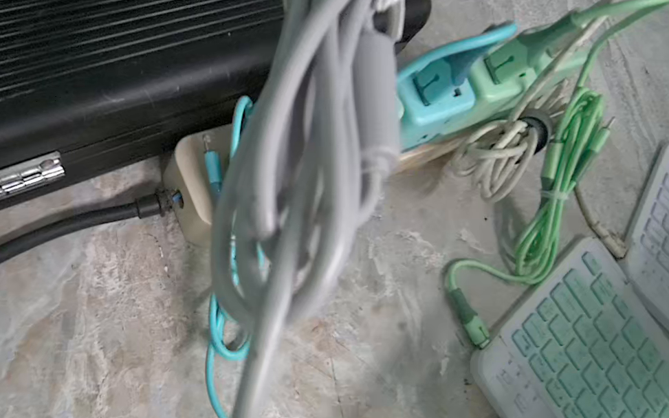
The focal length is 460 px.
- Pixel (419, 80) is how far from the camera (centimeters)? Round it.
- Approx. 22 cm.
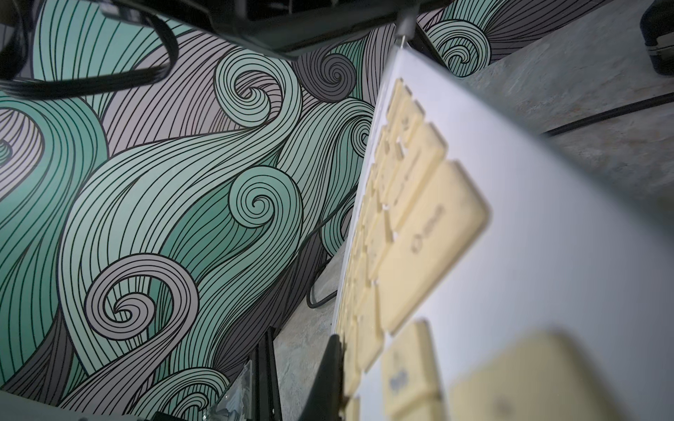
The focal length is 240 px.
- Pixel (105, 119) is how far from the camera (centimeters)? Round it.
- Approx. 39 cm.
